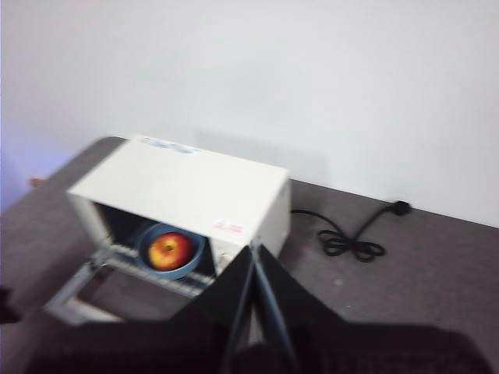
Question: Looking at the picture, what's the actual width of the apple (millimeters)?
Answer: That'd be about 73 mm.

